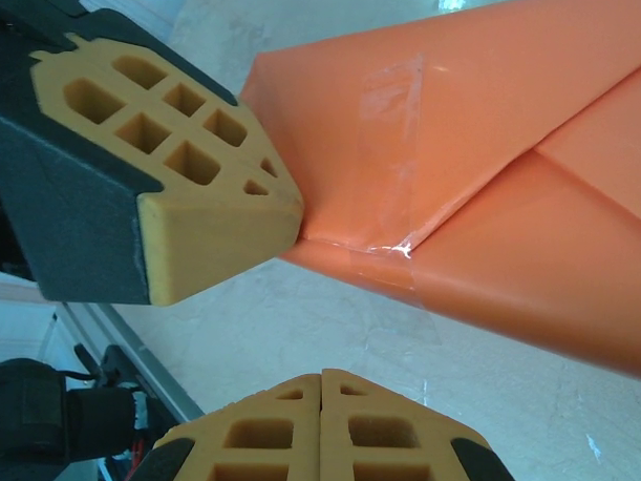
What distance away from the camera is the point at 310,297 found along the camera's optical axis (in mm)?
306

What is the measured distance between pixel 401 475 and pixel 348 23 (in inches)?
14.15

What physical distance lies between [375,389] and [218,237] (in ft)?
0.151

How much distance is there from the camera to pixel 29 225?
0.288 feet

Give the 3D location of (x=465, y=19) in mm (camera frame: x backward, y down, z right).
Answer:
(-93, -50, 33)

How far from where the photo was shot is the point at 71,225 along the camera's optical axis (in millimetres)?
86

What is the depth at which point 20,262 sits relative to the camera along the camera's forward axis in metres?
0.112

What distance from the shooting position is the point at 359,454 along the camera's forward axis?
0.197ft

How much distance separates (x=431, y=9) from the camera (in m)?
0.293

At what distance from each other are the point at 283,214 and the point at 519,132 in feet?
0.175

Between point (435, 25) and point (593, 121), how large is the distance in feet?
0.150

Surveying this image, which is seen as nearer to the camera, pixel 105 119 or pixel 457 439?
pixel 457 439

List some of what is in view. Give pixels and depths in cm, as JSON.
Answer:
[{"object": "paper", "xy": [513, 203], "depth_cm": 7.8}]

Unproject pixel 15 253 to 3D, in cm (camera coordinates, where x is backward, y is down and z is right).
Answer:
(-11.0, 0.4, -8.2)

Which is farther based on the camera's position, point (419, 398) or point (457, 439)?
point (419, 398)

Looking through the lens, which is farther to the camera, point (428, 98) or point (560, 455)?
point (560, 455)

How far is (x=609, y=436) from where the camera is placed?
0.178 meters

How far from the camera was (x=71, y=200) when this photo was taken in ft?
0.265
